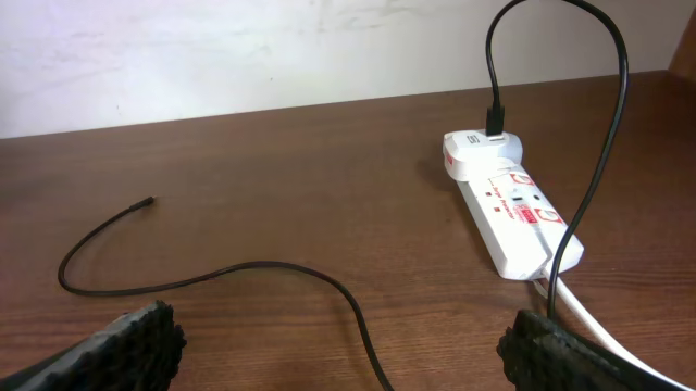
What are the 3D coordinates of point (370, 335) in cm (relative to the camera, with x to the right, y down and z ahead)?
(1.8, 10.2, 25.5)

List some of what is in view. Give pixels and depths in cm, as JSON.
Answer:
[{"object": "white plug", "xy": [477, 152], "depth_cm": 33.4}]

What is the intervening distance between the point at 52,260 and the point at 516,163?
46.8 centimetres

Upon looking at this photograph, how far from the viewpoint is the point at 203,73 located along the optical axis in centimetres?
56.3

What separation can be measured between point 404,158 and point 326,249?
0.174 m

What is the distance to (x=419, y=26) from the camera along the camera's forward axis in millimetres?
538

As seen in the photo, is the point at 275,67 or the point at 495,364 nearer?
the point at 495,364

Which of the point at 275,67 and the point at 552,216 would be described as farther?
the point at 275,67

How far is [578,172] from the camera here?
386 millimetres

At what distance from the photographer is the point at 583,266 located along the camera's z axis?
285 mm

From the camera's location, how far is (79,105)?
1.916 ft

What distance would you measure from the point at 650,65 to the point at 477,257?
0.561 metres

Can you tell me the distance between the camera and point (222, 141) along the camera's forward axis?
1.717 feet

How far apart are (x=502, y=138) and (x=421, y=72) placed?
28.1 cm

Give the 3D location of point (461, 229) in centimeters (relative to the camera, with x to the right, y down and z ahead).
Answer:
(11.0, 3.3, 33.1)

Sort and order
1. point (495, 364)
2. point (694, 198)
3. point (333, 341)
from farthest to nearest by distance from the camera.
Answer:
point (694, 198)
point (333, 341)
point (495, 364)

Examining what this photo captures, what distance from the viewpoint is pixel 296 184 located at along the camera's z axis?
16.46 inches

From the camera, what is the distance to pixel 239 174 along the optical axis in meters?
0.446
